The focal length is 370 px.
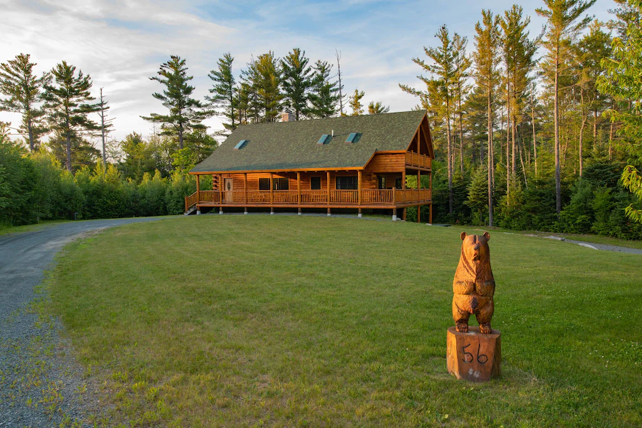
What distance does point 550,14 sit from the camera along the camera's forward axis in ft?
77.9

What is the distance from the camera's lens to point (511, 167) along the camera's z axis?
1540 inches

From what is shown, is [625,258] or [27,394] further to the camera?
[625,258]

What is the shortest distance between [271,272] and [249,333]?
376cm

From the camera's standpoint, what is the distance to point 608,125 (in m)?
34.6

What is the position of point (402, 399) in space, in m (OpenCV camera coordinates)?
(0.83, 1.89, 3.76)

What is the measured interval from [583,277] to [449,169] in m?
23.3

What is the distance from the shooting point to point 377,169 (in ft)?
76.4

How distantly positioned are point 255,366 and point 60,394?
206 centimetres

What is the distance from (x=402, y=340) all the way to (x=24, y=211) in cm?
2491

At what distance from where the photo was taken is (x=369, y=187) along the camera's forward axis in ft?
78.6

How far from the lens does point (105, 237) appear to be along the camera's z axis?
51.6ft

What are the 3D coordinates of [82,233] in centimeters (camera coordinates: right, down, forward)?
(-1095, 89, 1698)

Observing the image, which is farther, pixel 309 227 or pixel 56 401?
pixel 309 227

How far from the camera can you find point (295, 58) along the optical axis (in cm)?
4122

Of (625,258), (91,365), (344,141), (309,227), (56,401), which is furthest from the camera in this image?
(344,141)

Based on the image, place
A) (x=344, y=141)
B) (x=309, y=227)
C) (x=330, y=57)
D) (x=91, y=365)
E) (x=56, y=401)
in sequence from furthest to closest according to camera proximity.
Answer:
(x=330, y=57), (x=344, y=141), (x=309, y=227), (x=91, y=365), (x=56, y=401)

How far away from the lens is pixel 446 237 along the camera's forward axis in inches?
636

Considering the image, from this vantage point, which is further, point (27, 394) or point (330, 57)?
point (330, 57)

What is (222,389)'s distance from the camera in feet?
13.2

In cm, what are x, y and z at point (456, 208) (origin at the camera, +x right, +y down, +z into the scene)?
(1167, -43, 3198)

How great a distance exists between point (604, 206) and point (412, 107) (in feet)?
89.7

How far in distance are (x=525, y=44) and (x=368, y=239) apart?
77.1 feet
